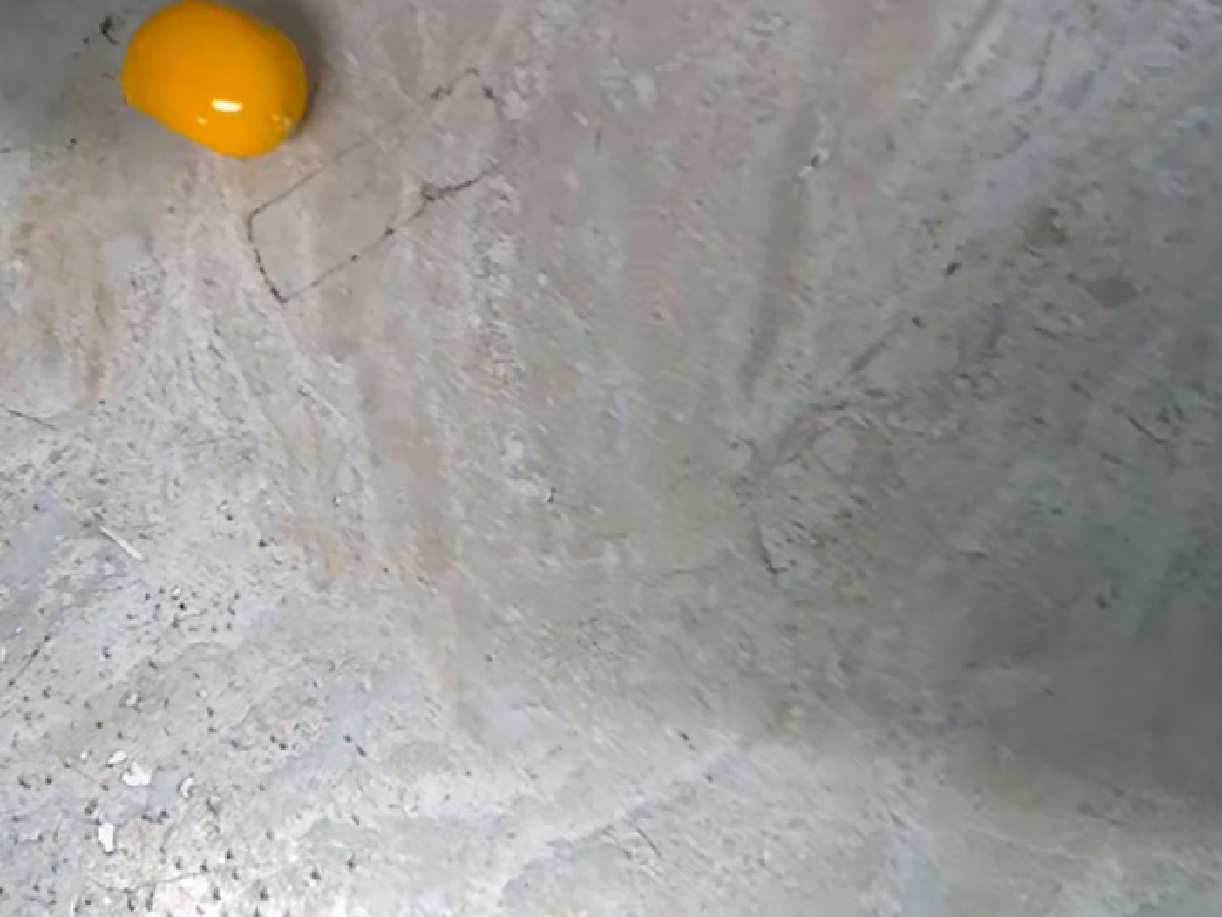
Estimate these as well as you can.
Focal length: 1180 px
Question: What's your best estimate of how long the little yellow fruit near <208, 70> is? I need it in cm.
Answer: 3.6

Question: depth of the little yellow fruit near <208, 70>
I need it in cm.
Answer: 21.4

